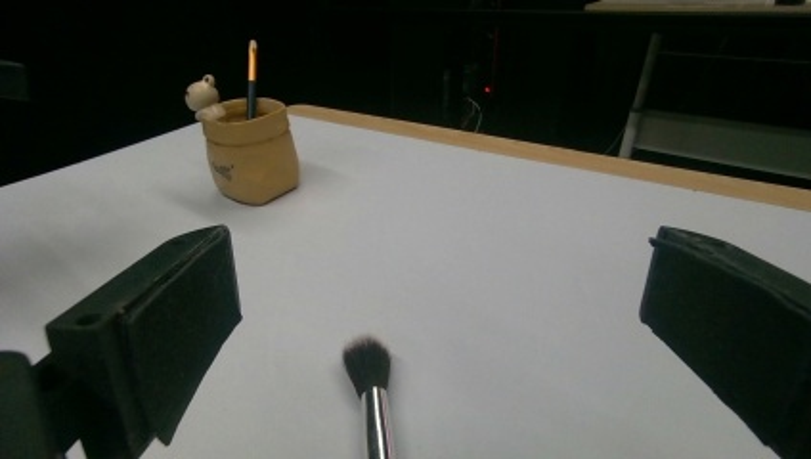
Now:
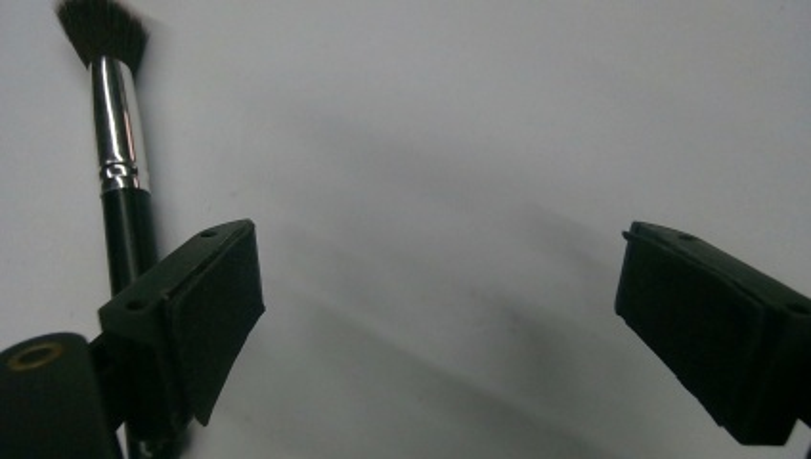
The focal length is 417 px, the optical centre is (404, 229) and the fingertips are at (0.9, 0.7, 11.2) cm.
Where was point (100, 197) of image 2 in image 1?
out of view
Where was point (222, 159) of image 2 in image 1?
out of view
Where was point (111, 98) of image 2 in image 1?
[380, 422]
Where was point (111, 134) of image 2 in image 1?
[380, 451]
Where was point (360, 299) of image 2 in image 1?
out of view
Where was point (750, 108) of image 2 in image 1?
out of view
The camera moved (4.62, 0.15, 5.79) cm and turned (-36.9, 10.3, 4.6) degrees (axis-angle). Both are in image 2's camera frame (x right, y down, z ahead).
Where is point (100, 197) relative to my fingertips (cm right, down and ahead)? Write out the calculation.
Same point in image 1: out of view, so can't triangulate
Depth by eye ~ 11.7 cm
Right of the camera = (x - centre x) * depth / focal length = (100 - 404) * 11.7 / 417 = -8.5 cm
Down from the camera = (y - centre y) * depth / focal length = (197 - 229) * 11.7 / 417 = -0.9 cm
Offset = (right, down, depth) - fingertips = (-8.5, -0.9, 11.7) - (0.9, 0.7, 11.2) = (-9.4, -1.6, 0.5) cm
Is that point where the fingertips would close? no
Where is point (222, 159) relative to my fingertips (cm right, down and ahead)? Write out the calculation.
Same point in image 1: out of view, so can't triangulate
Depth by eye ~ 13.3 cm
Right of the camera = (x - centre x) * depth / focal length = (222 - 404) * 13.3 / 417 = -5.8 cm
Down from the camera = (y - centre y) * depth / focal length = (159 - 229) * 13.3 / 417 = -2.2 cm
Offset = (right, down, depth) - fingertips = (-5.8, -2.2, 13.3) - (0.9, 0.7, 11.2) = (-6.7, -2.9, 2.1) cm
Is that point where the fingertips would close? no
